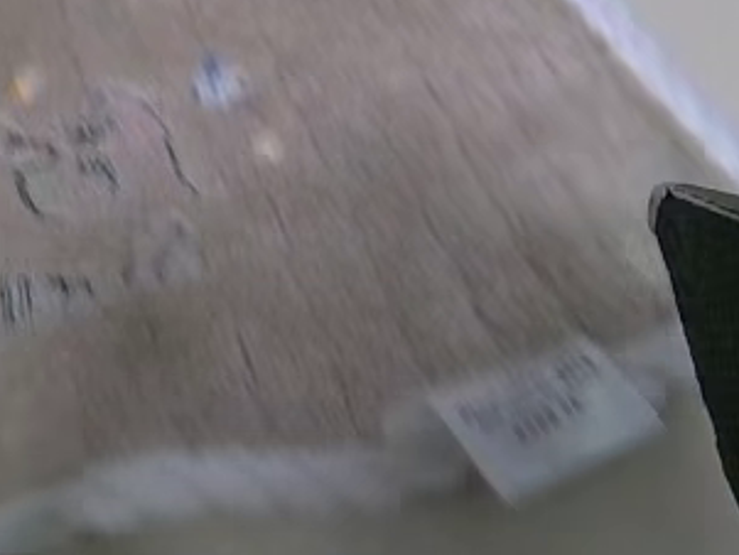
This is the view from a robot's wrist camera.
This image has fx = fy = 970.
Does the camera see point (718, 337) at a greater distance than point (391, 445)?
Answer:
nope
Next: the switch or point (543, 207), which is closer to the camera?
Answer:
switch not visible
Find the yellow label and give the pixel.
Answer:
no yellow label in this image
